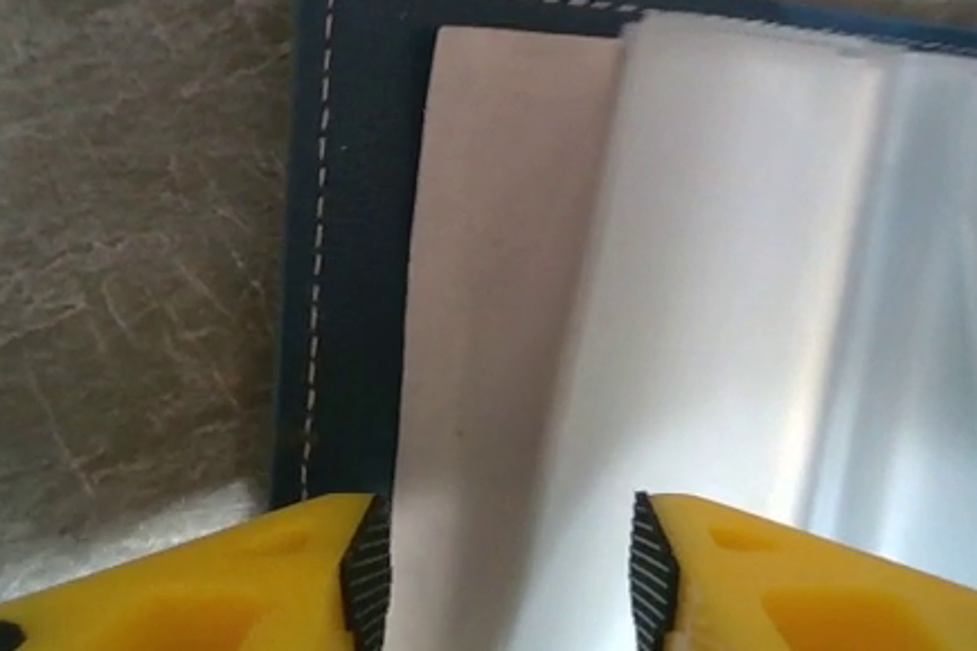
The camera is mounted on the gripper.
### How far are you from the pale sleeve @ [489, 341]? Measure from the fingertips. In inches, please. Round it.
1in

